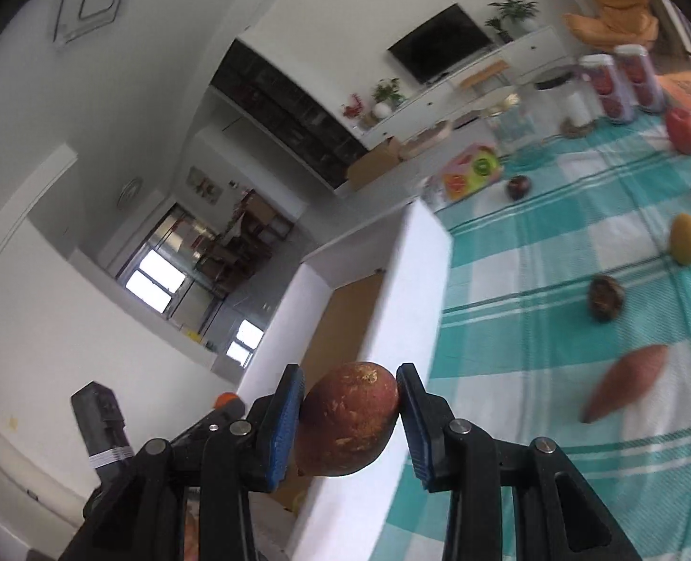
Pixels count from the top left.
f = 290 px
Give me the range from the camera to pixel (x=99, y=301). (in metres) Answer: Estimated at 1.41 m.
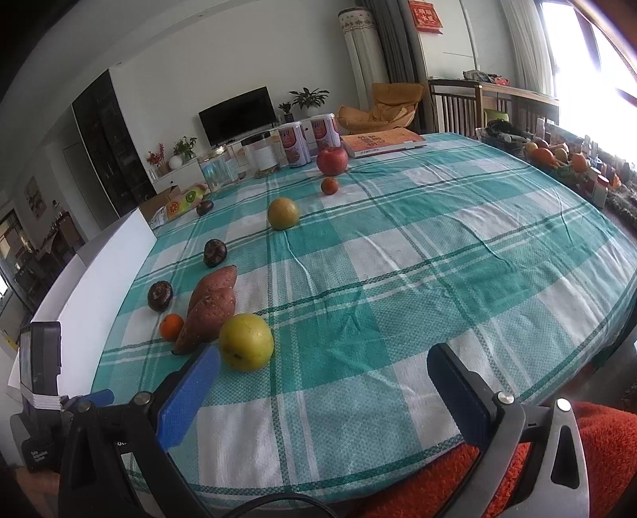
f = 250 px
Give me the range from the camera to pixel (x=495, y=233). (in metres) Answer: Estimated at 0.26 m.
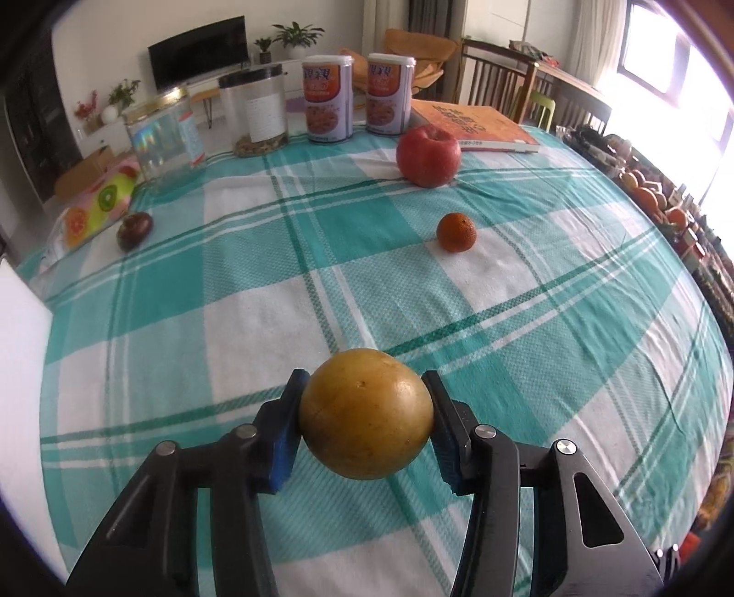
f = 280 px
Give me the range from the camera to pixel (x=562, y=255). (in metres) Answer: Estimated at 0.23 m.
